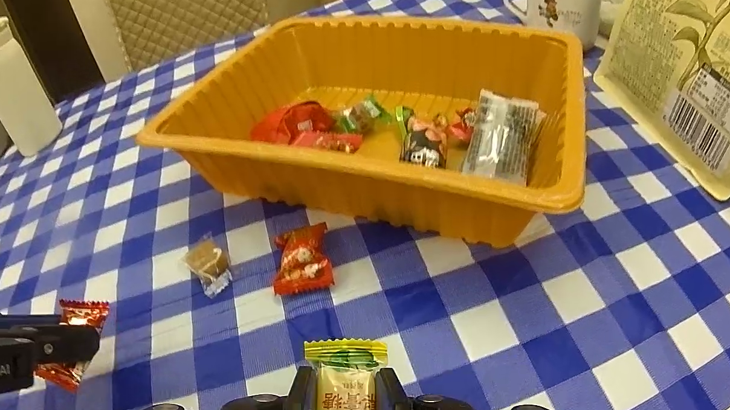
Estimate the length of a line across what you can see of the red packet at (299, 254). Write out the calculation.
Physical size ≈ 3.8 cm
Endpoints: (296, 228), (304, 292)
Apparent size = √((304 - 296)² + (292 - 228)²) = 64 px
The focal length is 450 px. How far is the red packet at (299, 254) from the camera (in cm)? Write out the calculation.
Depth = focal length × physical size / apparent size = 450 × 3.8 / 64 = 26.7 cm
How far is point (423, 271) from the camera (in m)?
0.25
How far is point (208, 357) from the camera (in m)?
0.24
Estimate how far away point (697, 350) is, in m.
0.18
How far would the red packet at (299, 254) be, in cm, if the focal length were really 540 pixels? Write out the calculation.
Depth = focal length × physical size / apparent size = 540 × 3.8 / 64 = 32.1 cm
